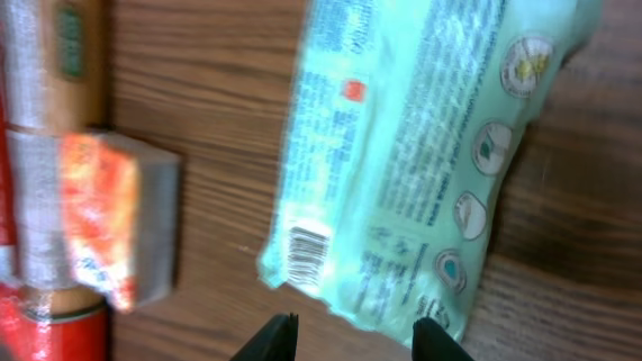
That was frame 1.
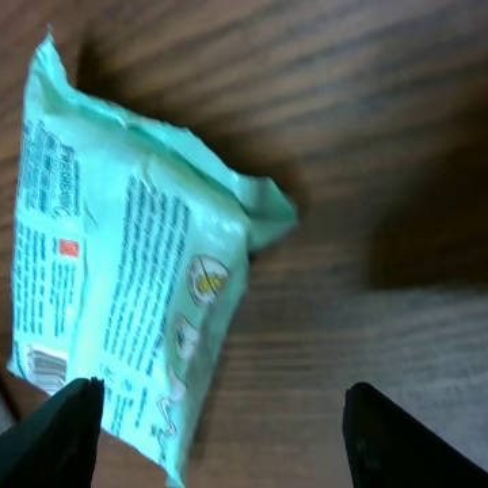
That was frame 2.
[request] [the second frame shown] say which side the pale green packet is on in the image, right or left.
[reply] Left.
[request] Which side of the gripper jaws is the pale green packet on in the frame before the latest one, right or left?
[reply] Right.
